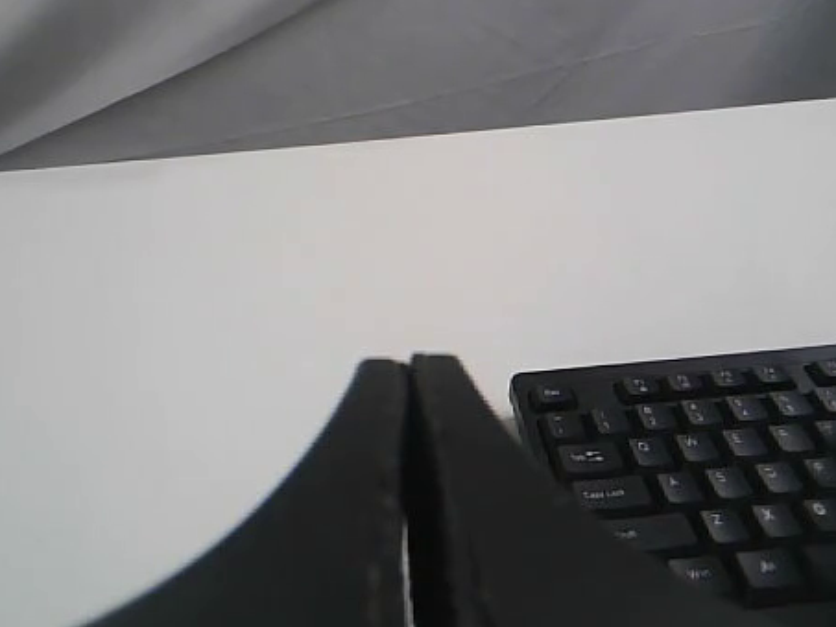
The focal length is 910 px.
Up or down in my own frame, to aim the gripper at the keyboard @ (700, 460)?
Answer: Down
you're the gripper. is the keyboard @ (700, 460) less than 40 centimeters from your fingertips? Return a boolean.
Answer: True
